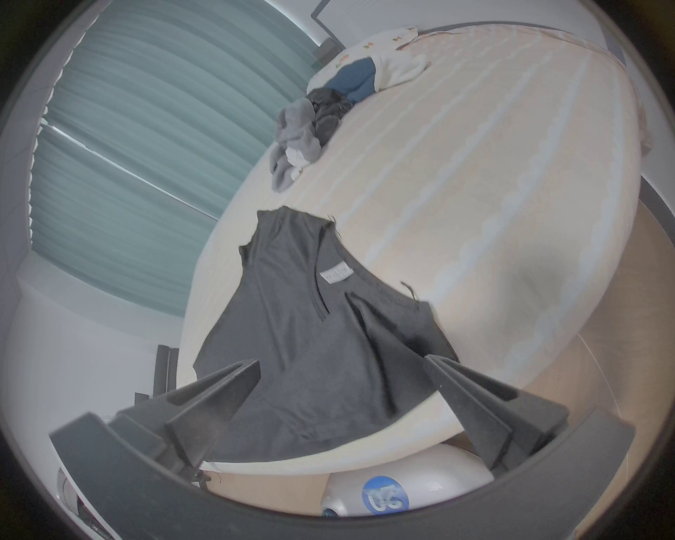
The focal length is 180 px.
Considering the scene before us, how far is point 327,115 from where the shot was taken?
370 millimetres

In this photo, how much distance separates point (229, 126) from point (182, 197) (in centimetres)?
72.4

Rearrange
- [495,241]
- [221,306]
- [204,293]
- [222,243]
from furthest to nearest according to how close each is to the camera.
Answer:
1. [222,243]
2. [204,293]
3. [221,306]
4. [495,241]

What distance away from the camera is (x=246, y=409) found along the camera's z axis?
221 mm

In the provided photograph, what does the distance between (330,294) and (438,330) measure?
0.392 ft

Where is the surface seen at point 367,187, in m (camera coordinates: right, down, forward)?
(0.041, -0.112, 0.233)

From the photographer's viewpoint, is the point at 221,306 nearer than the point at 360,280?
No

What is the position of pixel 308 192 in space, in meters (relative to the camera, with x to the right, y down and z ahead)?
(-0.056, -0.152, 0.337)

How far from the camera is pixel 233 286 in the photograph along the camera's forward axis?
1.411 ft

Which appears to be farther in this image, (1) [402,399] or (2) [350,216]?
(2) [350,216]

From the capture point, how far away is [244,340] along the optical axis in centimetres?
29.5

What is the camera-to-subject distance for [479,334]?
0.101 meters

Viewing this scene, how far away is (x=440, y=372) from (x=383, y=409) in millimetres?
78

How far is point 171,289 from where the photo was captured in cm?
170.5

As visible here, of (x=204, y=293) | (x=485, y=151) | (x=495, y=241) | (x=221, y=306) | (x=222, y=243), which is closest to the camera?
(x=495, y=241)

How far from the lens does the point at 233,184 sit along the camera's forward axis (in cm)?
136.4

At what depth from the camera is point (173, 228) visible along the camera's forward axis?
1.342 m

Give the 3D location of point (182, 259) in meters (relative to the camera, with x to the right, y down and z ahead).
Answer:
(-1.645, -0.115, 1.563)

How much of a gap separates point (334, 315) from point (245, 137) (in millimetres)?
1658

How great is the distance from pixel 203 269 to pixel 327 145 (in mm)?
997

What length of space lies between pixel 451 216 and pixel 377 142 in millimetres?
200

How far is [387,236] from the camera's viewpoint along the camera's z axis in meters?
0.183

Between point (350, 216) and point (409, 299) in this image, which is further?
point (350, 216)
